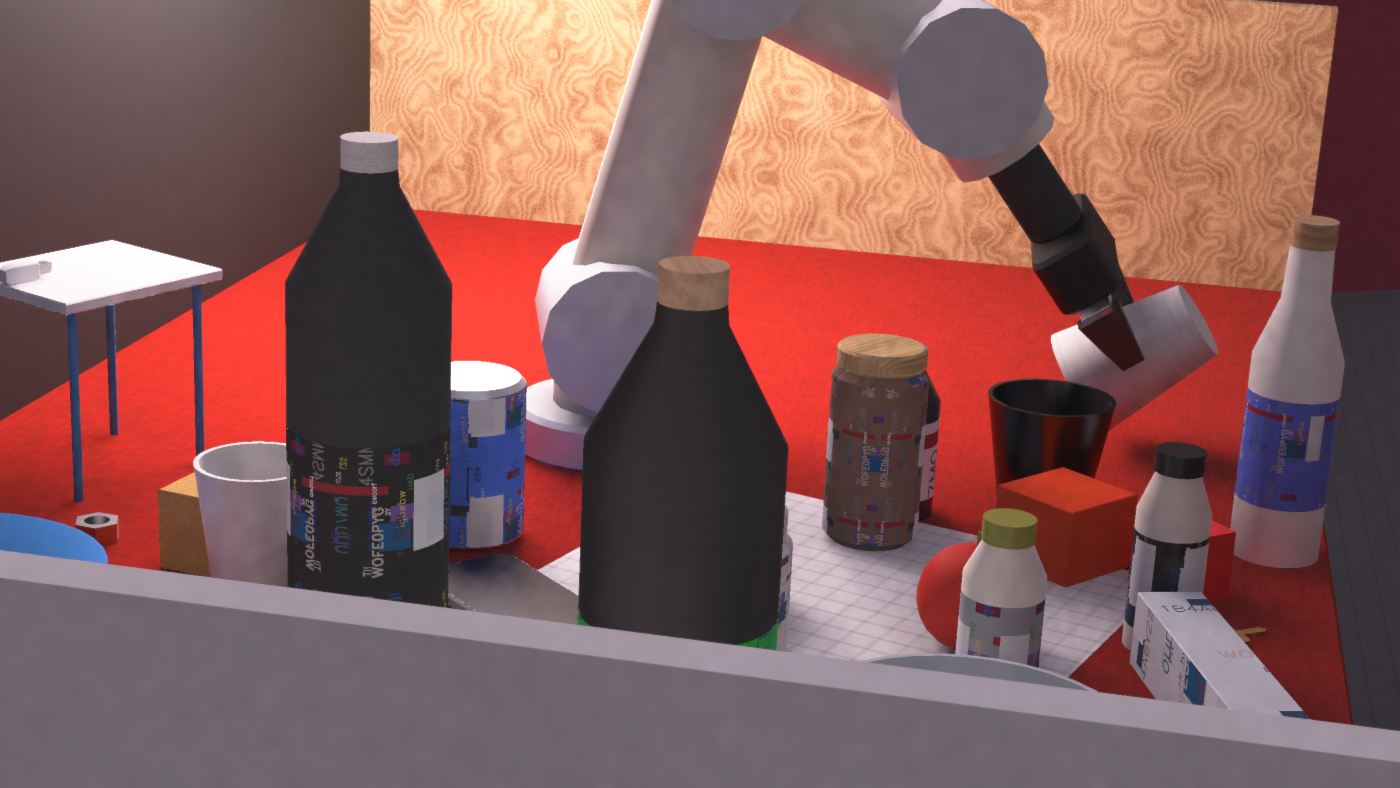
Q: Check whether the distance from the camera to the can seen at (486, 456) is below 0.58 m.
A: No
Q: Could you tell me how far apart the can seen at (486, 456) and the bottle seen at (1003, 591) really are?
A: About 0.37 m
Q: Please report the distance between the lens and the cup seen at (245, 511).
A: About 1.32 m
